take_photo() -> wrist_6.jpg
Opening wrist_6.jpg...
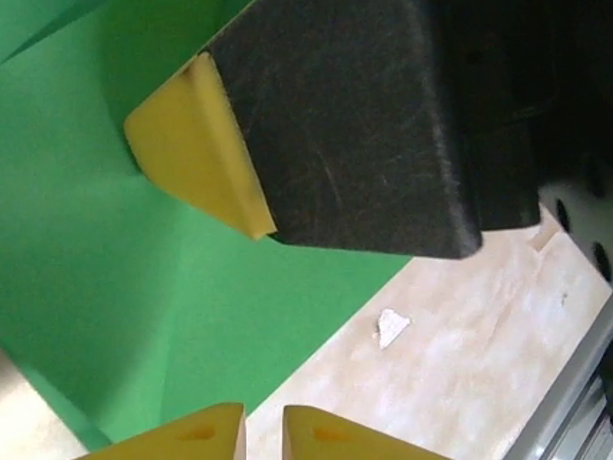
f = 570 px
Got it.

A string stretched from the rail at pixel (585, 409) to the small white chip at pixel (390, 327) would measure 167 millimeters.
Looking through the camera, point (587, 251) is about 94 millimeters away.
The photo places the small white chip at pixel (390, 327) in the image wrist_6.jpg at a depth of 185 millimeters.
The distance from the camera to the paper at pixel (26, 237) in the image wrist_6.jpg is 107 millimeters.
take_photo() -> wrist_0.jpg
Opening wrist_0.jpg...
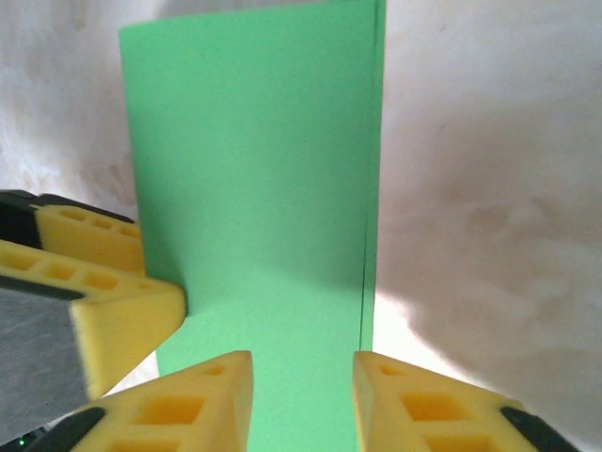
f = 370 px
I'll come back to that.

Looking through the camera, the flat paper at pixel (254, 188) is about 115 millimeters away.
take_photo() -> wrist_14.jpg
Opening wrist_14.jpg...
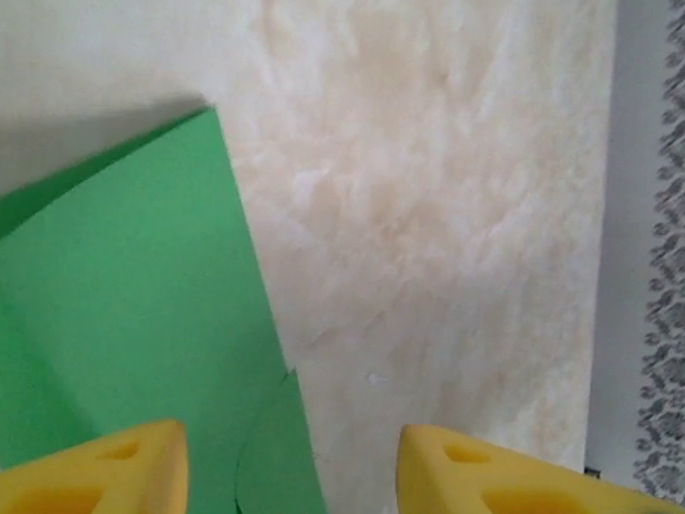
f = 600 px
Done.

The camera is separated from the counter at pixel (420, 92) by 289 millimeters.
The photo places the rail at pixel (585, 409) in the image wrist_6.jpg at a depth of 293 millimeters.
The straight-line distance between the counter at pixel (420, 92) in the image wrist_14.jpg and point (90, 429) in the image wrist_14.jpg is 210 millimeters.
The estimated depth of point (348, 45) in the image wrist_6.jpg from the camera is 82 millimeters.
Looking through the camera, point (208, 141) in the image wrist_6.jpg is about 93 millimeters away.
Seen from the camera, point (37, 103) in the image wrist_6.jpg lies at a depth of 106 millimeters.
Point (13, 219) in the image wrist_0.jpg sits 141 millimeters from the camera.
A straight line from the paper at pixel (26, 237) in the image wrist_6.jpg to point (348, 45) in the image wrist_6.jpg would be 72 millimeters long.
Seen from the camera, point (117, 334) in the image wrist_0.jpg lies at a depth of 112 millimeters.
